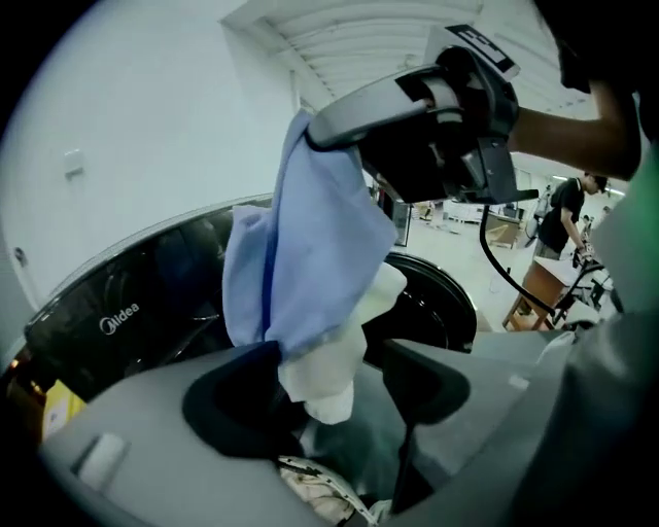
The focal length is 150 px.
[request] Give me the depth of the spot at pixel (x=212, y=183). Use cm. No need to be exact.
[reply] Depth: 74 cm.
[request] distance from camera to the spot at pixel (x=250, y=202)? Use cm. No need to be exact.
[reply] Its depth is about 22 cm.
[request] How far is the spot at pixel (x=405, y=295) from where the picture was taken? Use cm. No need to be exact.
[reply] It's 32 cm away.
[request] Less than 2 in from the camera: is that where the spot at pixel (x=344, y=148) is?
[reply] no
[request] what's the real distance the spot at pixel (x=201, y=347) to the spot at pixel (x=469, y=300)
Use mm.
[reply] Just about 470 mm.
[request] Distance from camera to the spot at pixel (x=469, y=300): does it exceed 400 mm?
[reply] no
